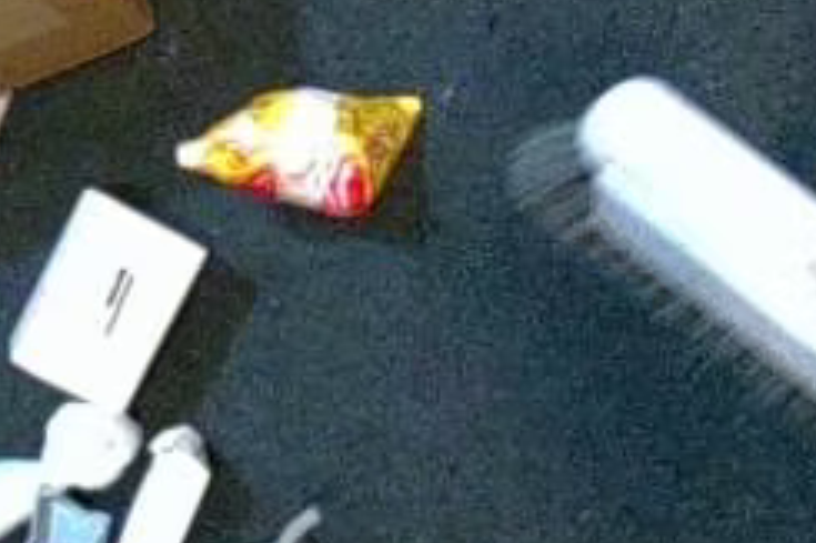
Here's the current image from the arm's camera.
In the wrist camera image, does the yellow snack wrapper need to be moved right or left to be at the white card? left
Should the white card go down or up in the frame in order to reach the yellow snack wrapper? up
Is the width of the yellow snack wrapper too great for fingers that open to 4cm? yep
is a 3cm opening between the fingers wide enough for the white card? nope
